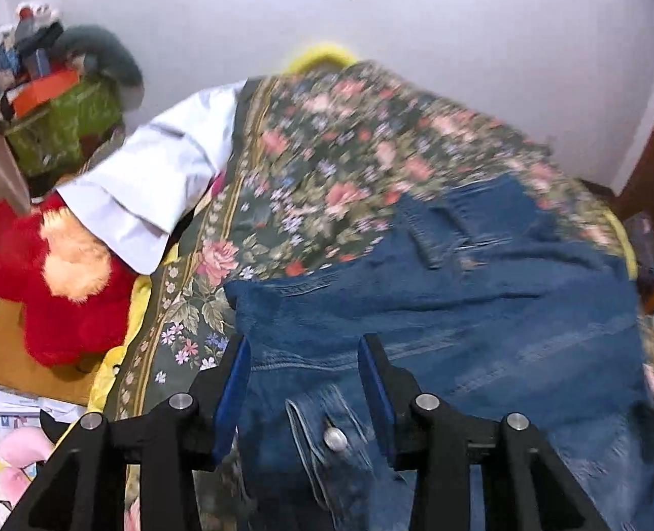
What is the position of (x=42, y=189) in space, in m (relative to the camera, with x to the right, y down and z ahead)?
(-1.361, -0.371, 0.999)

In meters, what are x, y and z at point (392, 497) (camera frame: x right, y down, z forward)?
(0.059, 0.193, 0.204)

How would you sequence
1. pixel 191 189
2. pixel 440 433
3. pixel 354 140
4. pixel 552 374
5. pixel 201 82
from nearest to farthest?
pixel 440 433
pixel 552 374
pixel 191 189
pixel 354 140
pixel 201 82

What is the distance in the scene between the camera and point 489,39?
98.9 centimetres

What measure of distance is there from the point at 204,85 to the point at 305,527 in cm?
155.1

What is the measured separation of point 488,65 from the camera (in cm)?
110.0

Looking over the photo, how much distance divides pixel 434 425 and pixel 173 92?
1607 mm

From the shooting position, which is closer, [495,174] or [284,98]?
[495,174]

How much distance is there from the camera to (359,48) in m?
1.10

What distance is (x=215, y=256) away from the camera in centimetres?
32.2

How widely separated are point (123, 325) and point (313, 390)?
0.26m

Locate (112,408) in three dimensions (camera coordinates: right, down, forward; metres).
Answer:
(-0.198, 0.136, 0.218)

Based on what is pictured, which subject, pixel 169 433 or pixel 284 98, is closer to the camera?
pixel 169 433

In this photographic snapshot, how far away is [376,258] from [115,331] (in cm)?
32.8

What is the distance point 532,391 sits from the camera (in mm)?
246

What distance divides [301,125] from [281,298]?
334 mm

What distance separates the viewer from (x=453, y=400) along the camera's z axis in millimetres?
248

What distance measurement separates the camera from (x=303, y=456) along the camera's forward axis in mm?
212

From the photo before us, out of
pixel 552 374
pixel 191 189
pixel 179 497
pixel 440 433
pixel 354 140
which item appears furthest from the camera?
pixel 354 140

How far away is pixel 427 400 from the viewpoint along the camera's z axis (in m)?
0.08

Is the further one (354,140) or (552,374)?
(354,140)

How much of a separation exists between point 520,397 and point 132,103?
5.818 ft

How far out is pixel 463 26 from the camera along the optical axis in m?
0.96
